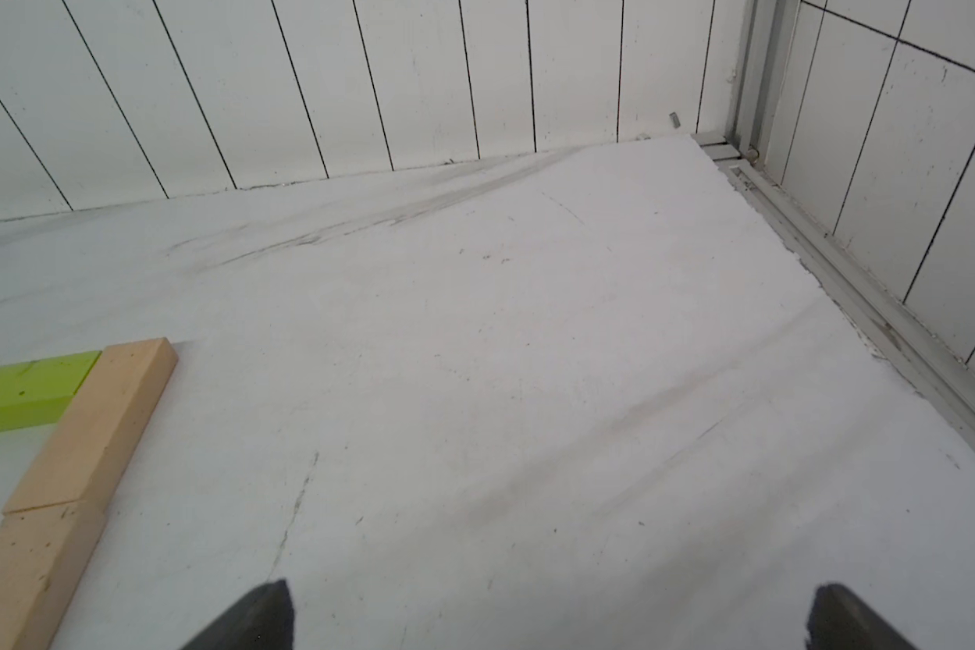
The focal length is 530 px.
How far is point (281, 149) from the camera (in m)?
0.426
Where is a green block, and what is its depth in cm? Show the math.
Location: (5, 396)
Endpoints: (12, 365), (23, 427)
Size in pixels = sqrt((23 - 12)^2 + (427 - 365)^2) = 63 px
True size ≈ 3.1 cm
Distance = focal length * true size / size in pixels = 530 * 3.1 / 63 = 26.1 cm
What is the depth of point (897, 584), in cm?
17.5
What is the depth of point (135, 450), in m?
0.231
